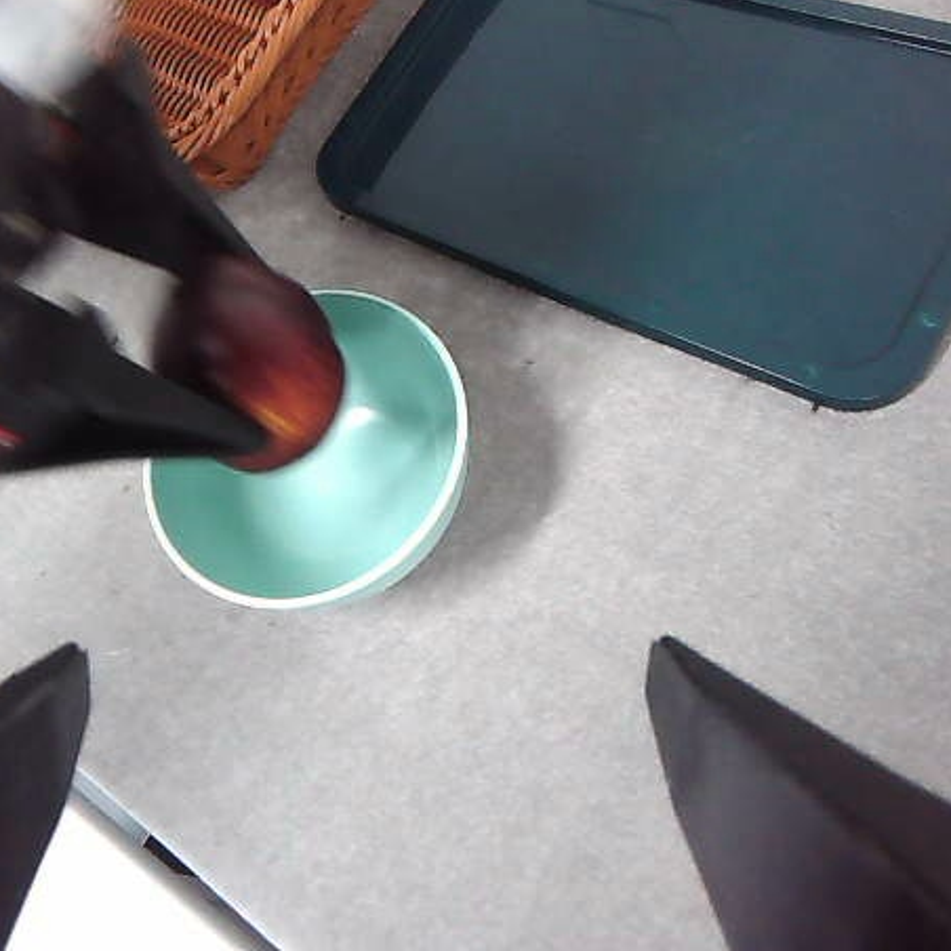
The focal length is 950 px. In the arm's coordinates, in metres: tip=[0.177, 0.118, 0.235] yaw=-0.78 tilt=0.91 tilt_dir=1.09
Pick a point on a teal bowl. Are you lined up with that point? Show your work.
Teal bowl: at (331, 529)
Spot straight below the gripper: (601, 832)
Gap right in the image ≈ -0.089 m
Gap up in the image ≈ 0.108 m
Image right, in the arm's axes = (cos(yaw), sin(yaw)) = (cos(-0.78), sin(-0.78)) = (0.711, -0.703)
Image up, in the arm's axes = (-sin(yaw), cos(yaw)) = (0.703, 0.711)
Move = gap right × image right + gap up × image up = -0.089 × (0.711, -0.703) + 0.108 × (0.703, 0.711) = (0.013, 0.139) m
Target = tip + move = (0.177, 0.118) + (0.013, 0.139) = (0.190, 0.257) m
Length of the move = √(0.013² + 0.139²) = 0.140 m
Lined up (within 0.02 m)? 0.140 ≥ 0.02, so no
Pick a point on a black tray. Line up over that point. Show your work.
Black tray: at (764, 177)
Spot straight below the gripper: (601, 832)
Gap right in the image ≈ 0.088 m
Gap up in the image ≈ 0.233 m
Image right, in the arm's axes = (cos(yaw), sin(yaw)) = (cos(-0.78), sin(-0.78)) = (0.711, -0.703)
Image up, in the arm's axes = (-sin(yaw), cos(yaw)) = (0.703, 0.711)
Move = gap right × image right + gap up × image up = 0.088 × (0.711, -0.703) + 0.233 × (0.703, 0.711) = (0.226, 0.104) m
Target = tip + move = (0.177, 0.118) + (0.226, 0.104) = (0.403, 0.222) m
Length of the move = √(0.226² + 0.104²) = 0.249 m
Lined up before moving (within 0.02 m)? 0.249 ≥ 0.02, so no
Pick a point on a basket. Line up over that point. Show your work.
Basket: at (247, 99)
Spot straight below the gripper: (601, 832)
Gap right in the image ≈ -0.108 m
Gap up in the image ≈ 0.281 m
Image right, in the arm's axes = (cos(yaw), sin(yaw)) = (cos(-0.78), sin(-0.78)) = (0.711, -0.703)
Image up, in the arm's axes = (-sin(yaw), cos(yaw)) = (0.703, 0.711)
Move = gap right × image right + gap up × image up = -0.108 × (0.711, -0.703) + 0.281 × (0.703, 0.711) = (0.121, 0.276) m
Target = tip + move = (0.177, 0.118) + (0.121, 0.276) = (0.298, 0.394) m
Length of the move = √(0.121² + 0.276²) = 0.301 m
Lined up before moving (within 0.02 m)? 0.301 ≥ 0.02, so no
